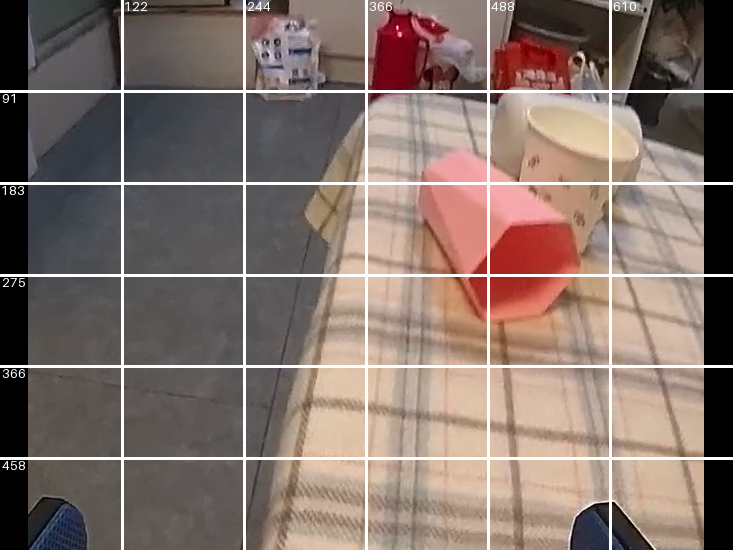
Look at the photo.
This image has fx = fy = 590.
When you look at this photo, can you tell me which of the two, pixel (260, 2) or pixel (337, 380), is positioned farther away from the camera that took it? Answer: Pixel (260, 2)
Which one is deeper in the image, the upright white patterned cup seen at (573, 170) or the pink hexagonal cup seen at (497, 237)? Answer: The upright white patterned cup
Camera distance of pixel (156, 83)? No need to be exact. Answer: 1.84m
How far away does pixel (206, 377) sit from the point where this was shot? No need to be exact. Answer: 0.90m
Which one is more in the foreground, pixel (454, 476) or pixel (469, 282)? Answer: Pixel (454, 476)
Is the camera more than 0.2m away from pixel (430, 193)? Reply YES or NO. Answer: YES
